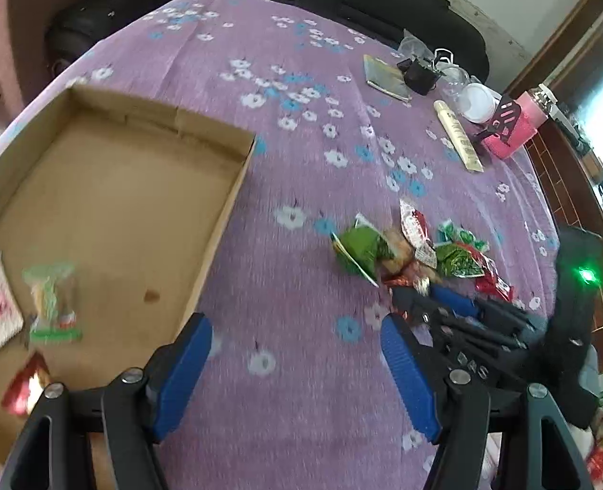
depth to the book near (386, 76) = 42.6 centimetres.
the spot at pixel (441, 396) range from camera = 6.6 centimetres.
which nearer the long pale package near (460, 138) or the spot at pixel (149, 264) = The spot at pixel (149, 264).
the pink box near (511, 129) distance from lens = 38.8 centimetres.
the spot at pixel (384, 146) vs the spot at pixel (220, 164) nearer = The spot at pixel (220, 164).
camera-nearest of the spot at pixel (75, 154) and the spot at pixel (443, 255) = The spot at pixel (75, 154).
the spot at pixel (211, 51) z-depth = 31.4 centimetres.
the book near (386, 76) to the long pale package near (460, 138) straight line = 16.3 centimetres.
